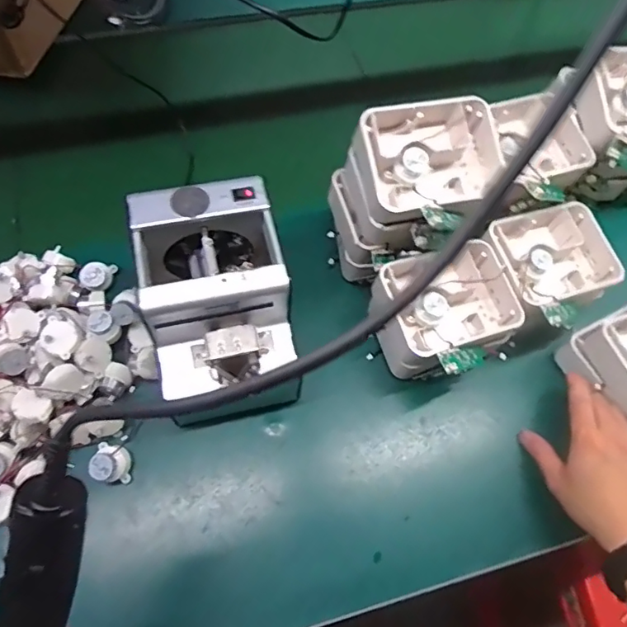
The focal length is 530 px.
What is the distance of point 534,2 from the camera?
96.4 cm

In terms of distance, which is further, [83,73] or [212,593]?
[83,73]

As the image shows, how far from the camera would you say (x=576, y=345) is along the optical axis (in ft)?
1.783

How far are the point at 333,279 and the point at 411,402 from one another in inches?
6.56

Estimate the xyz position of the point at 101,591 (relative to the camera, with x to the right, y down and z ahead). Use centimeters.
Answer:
(-18.2, 23.9, 45.4)

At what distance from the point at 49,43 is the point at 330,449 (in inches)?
27.88

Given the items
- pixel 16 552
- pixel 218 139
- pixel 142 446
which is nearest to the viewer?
pixel 16 552

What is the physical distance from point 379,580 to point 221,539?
0.150m

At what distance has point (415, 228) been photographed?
1.665 feet

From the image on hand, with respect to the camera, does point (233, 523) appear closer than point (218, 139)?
Yes

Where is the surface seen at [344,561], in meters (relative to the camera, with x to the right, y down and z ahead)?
(0.029, 0.229, 0.486)

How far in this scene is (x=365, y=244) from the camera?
542 mm

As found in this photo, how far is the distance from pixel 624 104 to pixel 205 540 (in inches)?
23.83

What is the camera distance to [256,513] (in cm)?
50.2

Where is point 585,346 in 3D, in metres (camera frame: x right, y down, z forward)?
(0.279, 0.034, 0.541)

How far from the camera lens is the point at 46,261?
0.570 meters

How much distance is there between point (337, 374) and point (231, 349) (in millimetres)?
142

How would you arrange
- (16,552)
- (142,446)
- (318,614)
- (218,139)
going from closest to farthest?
(16,552)
(318,614)
(142,446)
(218,139)

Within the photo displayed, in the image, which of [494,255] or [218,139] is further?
[218,139]

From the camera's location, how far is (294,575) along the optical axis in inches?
18.94

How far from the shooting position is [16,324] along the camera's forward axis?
1.609 ft

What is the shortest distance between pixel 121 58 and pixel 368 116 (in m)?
0.473

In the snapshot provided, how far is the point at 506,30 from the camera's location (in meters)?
0.989
